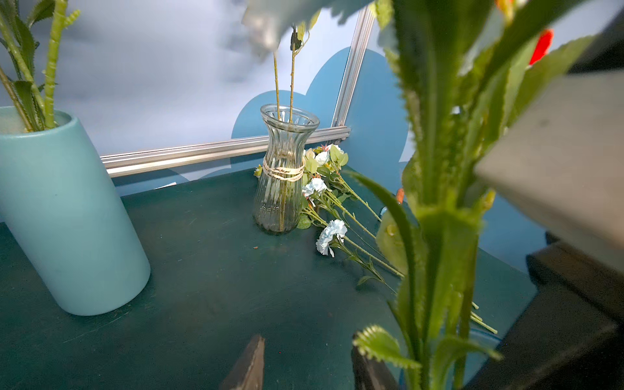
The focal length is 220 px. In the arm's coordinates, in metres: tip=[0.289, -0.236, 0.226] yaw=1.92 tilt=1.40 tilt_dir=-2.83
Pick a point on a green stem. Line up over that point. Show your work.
Green stem: pixel (59, 18)
Where the gripper would land: below the picture
Gap right in the picture ≈ -0.170 m
Gap up in the picture ≈ 0.128 m
Picture right, in the arm's axes = (cos(yaw), sin(yaw)) = (cos(1.92), sin(1.92)) = (-0.342, 0.940)
Picture up, in the arm's axes = (-sin(yaw), cos(yaw)) = (-0.940, -0.342)
Move = gap right × picture right + gap up × picture up = -0.170 × (-0.342, 0.940) + 0.128 × (-0.940, -0.342) = (-0.062, -0.204) m
Target = tip + move = (0.289, -0.236) + (-0.062, -0.204) = (0.227, -0.440) m
Distance to move = √((-0.062)² + (-0.204)²) = 0.213 m
Lined up before the move (within 0.02 m)? 0.213 ≥ 0.02, so no
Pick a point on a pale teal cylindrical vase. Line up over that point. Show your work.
Pale teal cylindrical vase: pixel (63, 213)
Where the gripper would land: below the picture
Gap right in the picture ≈ -0.210 m
Gap up in the picture ≈ 0.108 m
Picture right, in the arm's axes = (cos(yaw), sin(yaw)) = (cos(1.92), sin(1.92)) = (-0.342, 0.940)
Picture up, in the arm's axes = (-sin(yaw), cos(yaw)) = (-0.940, -0.342)
Move = gap right × picture right + gap up × picture up = -0.210 × (-0.342, 0.940) + 0.108 × (-0.940, -0.342) = (-0.030, -0.234) m
Target = tip + move = (0.289, -0.236) + (-0.030, -0.234) = (0.259, -0.470) m
Distance to move = √((-0.030)² + (-0.234)²) = 0.236 m
Lined up before the move (within 0.02 m)? 0.236 ≥ 0.02, so no
